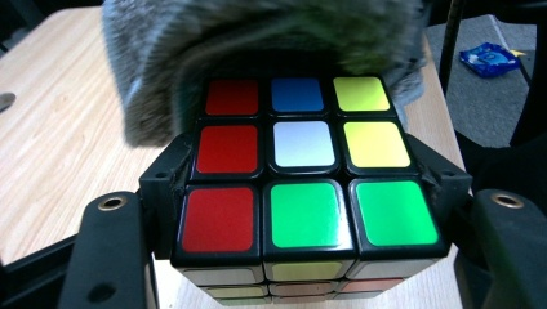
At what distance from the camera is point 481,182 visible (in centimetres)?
28.0

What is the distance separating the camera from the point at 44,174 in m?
0.27

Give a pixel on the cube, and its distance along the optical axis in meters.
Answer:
[299, 160], 0.080 meters

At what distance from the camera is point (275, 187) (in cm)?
7.6

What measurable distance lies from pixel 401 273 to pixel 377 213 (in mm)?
20

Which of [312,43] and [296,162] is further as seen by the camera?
[312,43]

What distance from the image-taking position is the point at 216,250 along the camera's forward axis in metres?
0.07

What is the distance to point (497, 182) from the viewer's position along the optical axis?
272 millimetres

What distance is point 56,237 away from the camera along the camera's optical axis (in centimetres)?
22.4

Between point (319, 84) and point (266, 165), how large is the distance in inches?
1.42

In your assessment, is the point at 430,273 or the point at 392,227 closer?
the point at 392,227

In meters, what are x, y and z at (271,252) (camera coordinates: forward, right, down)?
(0.066, 0.000, 0.023)

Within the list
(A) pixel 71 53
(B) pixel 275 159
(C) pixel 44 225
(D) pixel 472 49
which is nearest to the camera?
(B) pixel 275 159

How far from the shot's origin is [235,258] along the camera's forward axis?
0.07 meters

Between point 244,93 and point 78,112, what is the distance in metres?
0.31

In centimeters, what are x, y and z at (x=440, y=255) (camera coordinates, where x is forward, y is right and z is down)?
(6.5, 3.9, 2.4)

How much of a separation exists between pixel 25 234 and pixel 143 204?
0.773 ft

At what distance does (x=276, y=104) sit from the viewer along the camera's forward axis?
9.2 cm
